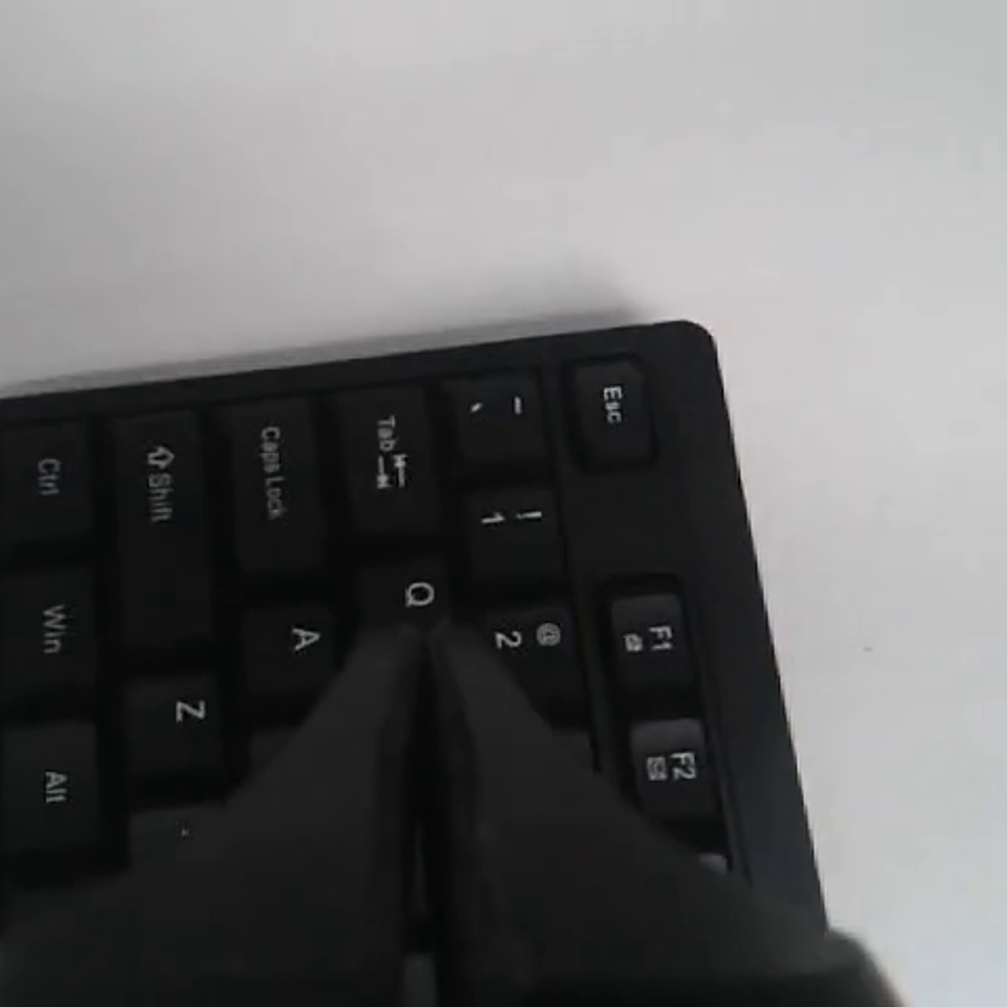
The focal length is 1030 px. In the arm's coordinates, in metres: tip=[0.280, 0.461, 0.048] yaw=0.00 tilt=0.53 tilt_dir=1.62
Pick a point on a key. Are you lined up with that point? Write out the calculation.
Key: at (156, 450)
Going straight down, the gripper lands at: (420, 714)
Offset right in the picture ≈ -0.045 m
Offset up in the picture ≈ 0.043 m
Picture right, in the arm's axes = (cos(yaw), sin(yaw)) = (cos(0.00), sin(0.00)) = (1.000, 0.000)
Picture up, in the arm's axes = (-sin(yaw), cos(yaw)) = (0.000, 1.000)
Move = offset right × picture right + offset up × picture up = -0.045 × (1.000, 0.000) + 0.043 × (0.000, 1.000) = (-0.045, 0.043) m
Target = tip + move = (0.280, 0.461) + (-0.045, 0.043) = (0.235, 0.504) m
Distance to move = √((-0.045)² + 0.043²) = 0.062 m
Lined up (within 0.02 m)? 0.062 ≥ 0.02, so no
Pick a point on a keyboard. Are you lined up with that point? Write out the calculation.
Keyboard: at (152, 565)
Going straight down, the gripper lands at: (420, 714)
Offset right in the picture ≈ -0.044 m
Offset up in the picture ≈ 0.024 m
Picture right, in the arm's axes = (cos(yaw), sin(yaw)) = (cos(0.00), sin(0.00)) = (1.000, 0.000)
Picture up, in the arm's axes = (-sin(yaw), cos(yaw)) = (0.000, 1.000)
Move = offset right × picture right + offset up × picture up = -0.044 × (1.000, 0.000) + 0.024 × (0.000, 1.000) = (-0.044, 0.024) m
Target = tip + move = (0.280, 0.461) + (-0.044, 0.024) = (0.236, 0.485) m
Distance to move = √((-0.044)² + 0.024²) = 0.050 m
Lined up (within 0.02 m)? 0.050 ≥ 0.02, so no
